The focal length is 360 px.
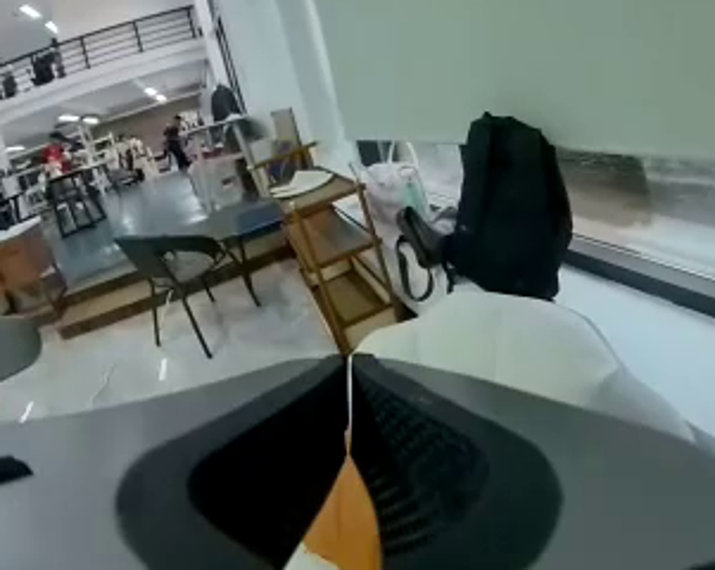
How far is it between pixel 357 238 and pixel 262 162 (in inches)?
25.18

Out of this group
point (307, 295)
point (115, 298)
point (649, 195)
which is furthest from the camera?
point (115, 298)

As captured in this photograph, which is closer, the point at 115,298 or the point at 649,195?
the point at 649,195

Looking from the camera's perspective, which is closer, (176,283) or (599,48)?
(599,48)

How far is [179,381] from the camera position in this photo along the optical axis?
158.9 cm

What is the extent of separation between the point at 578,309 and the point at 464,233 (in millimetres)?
358

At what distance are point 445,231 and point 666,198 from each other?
0.754 metres

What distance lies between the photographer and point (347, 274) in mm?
1960

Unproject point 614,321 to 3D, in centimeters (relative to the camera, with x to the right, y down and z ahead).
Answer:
(59.3, 11.5, 76.4)

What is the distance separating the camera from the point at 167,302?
2.239 meters

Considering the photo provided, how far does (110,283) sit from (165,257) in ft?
4.066

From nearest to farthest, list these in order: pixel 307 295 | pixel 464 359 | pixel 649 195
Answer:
1. pixel 464 359
2. pixel 649 195
3. pixel 307 295

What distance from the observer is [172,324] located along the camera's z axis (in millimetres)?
2022

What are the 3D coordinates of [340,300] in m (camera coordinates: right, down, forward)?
(-0.080, 0.076, 1.772)

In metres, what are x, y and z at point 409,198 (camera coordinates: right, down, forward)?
(0.196, -0.315, 1.301)

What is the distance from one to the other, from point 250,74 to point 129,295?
76.03 inches

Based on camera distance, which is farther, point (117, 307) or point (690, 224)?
point (117, 307)

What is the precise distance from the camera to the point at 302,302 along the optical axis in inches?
76.34

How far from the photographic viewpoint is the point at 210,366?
64.51 inches

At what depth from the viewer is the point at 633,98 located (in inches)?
21.29

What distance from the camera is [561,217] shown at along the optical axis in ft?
2.594

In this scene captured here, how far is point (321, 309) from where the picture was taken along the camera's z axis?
5.010 ft

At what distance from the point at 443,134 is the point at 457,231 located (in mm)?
348
